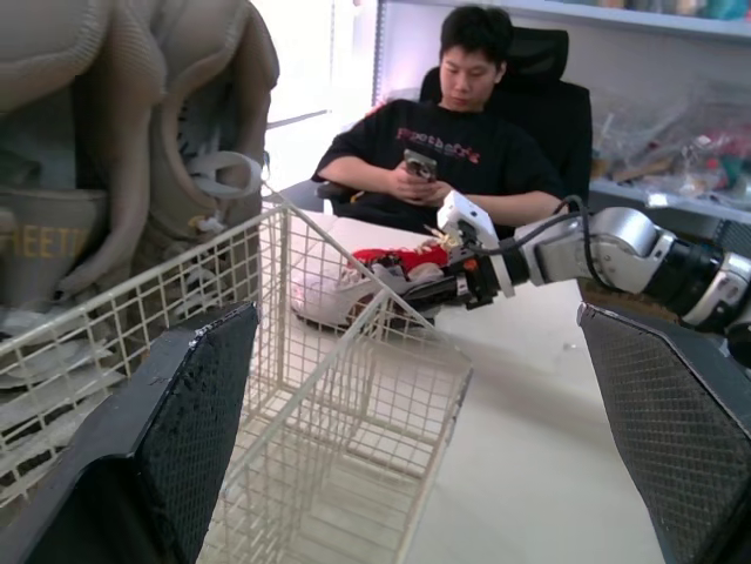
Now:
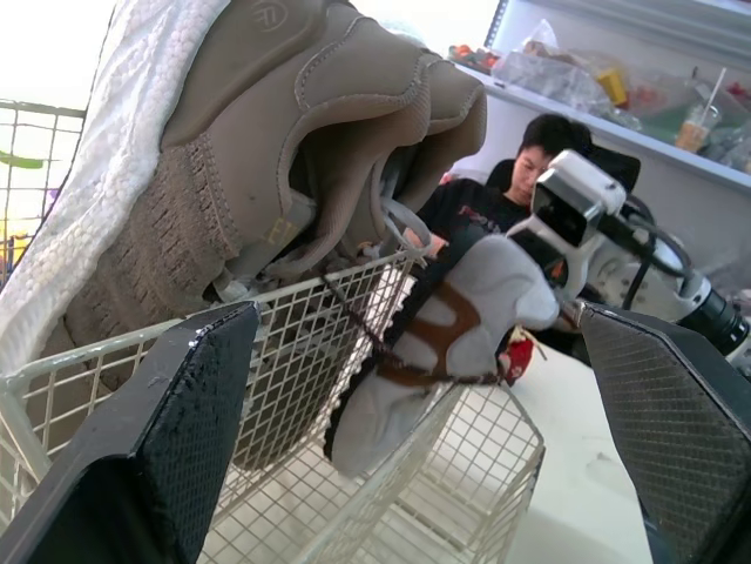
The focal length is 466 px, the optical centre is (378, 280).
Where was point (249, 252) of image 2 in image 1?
[17, 275]
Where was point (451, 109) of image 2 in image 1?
[213, 43]
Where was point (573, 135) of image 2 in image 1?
[490, 24]
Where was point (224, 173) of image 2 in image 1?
out of view
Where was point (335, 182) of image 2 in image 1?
[110, 166]
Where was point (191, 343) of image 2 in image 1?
on the gripper
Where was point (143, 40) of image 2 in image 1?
out of view
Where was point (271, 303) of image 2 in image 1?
[91, 316]
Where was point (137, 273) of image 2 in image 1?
out of view
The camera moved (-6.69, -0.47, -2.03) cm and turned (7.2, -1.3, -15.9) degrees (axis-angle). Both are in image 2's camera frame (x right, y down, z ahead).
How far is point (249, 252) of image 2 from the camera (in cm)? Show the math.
Match in image 1: (17, 275)
Lens distortion: small
Corrected for the turn = (17, 275) rotated by (-7.2, 1.3, 15.9) degrees = (43, 237)
Shift in x = 43 - 249 = -206 px
Pixels from centre = 43 - 378 = -335 px
Depth = (focal length · move right - pixels from centre · move ahead) / shift = (466 · (-6.69) - (-335) · (-2.03)) / (-206) = (-3117.54 - 680.05) / (-206) = -3797.59 / (-206) = 18.4 cm
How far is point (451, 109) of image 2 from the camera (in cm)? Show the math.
Match in image 1: (213, 43)
Lens distortion: small
Corrected for the turn = (213, 43) rotated by (-7.2, 1.3, 15.9) degrees = (293, 82)
Shift in x = 293 - 451 = -158 px
Pixels from centre = 293 - 378 = -85 px
Depth = (focal length · move right - pixels from centre · move ahead) / shift = (466 · (-6.69) - (-85) · (-2.03)) / (-158) = (-3117.54 - 172.55) / (-158) = -3290.09 / (-158) = 20.8 cm
